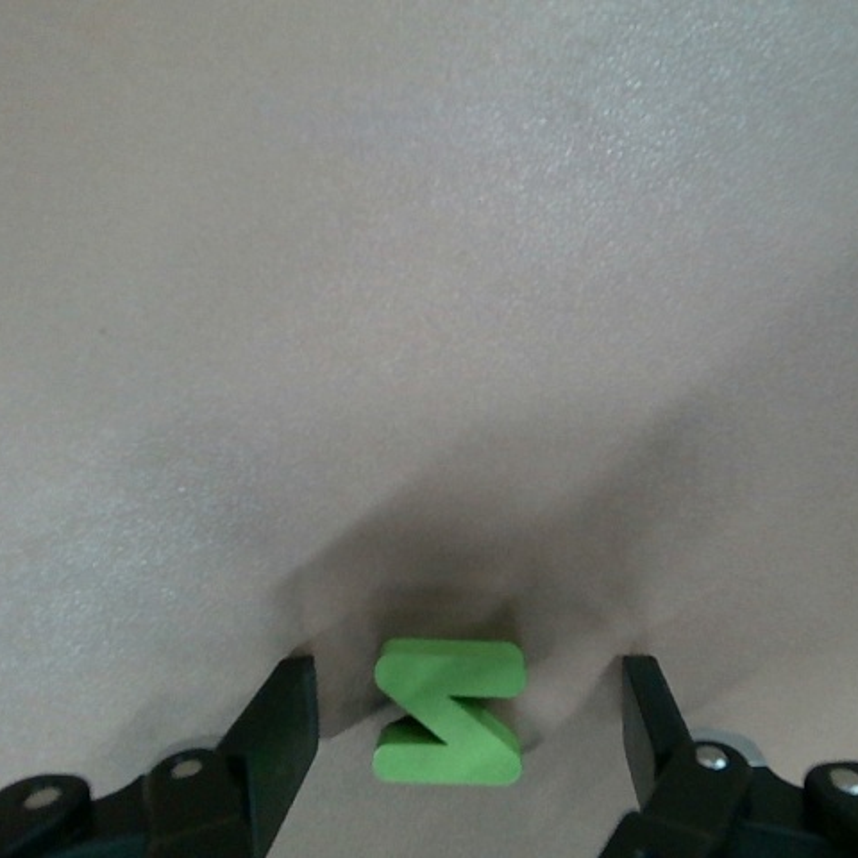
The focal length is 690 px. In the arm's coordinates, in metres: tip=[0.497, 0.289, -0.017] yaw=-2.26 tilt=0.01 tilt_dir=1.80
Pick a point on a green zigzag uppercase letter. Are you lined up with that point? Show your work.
Green zigzag uppercase letter: at (451, 714)
Spot straight below the gripper: (467, 683)
Offset right in the picture: about -0.003 m
Offset up in the picture: about 0.003 m
Picture right, in the arm's axes = (cos(yaw), sin(yaw)) = (cos(-2.26), sin(-2.26)) = (-0.636, -0.772)
Picture up, in the arm's axes = (-sin(yaw), cos(yaw)) = (0.772, -0.636)
Move = offset right * picture right + offset up * picture up = -0.003 * (-0.636, -0.772) + 0.003 * (0.772, -0.636) = (0.004, 0.000) m
New position = tip + move = (0.497, 0.289) + (0.004, 0.000) = (0.501, 0.289) m
Length of the move = sqrt(0.004^2 + 0.000^2) = 0.004 m
Lined up (within 0.02 m)? 0.004 < 0.02, so yes
